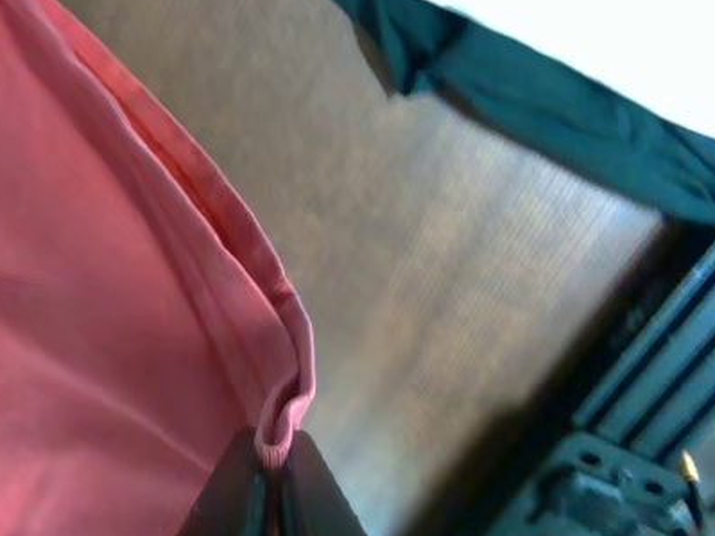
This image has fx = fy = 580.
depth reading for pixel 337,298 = 26.2 centimeters
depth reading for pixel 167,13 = 20.7 centimeters
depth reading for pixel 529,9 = 21.7 centimeters
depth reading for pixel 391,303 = 26.7 centimeters
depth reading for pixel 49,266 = 20.3 centimeters
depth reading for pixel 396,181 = 24.5 centimeters
